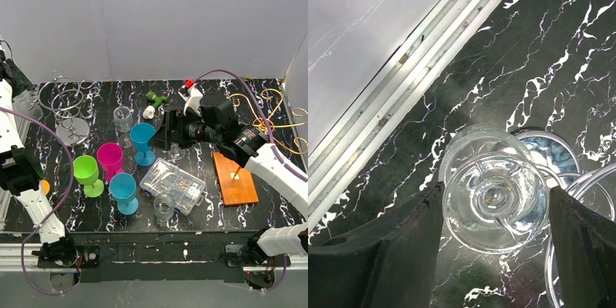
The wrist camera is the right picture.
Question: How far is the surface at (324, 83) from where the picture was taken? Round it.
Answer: I'd estimate 30 centimeters.

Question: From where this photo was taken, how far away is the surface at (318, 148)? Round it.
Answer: About 44 centimeters.

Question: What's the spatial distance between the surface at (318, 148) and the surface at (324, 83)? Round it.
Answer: Approximately 17 centimeters.

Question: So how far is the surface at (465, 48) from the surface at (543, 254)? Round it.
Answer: About 33 centimeters, straight-line.

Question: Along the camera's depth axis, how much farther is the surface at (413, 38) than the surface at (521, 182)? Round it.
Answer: Estimated 28 centimeters.

